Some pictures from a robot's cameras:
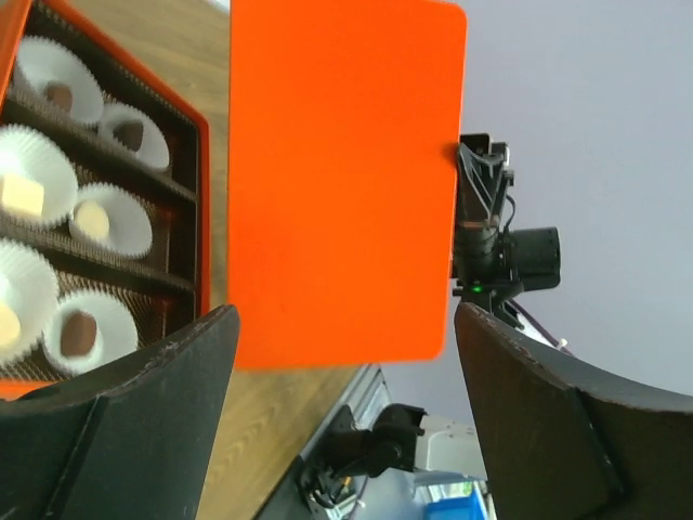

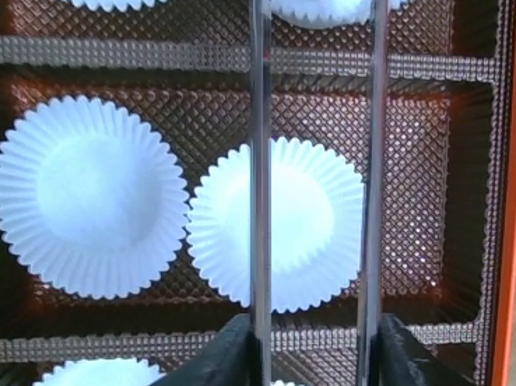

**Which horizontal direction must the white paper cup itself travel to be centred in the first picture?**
Right

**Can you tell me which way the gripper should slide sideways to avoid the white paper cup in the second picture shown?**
Right

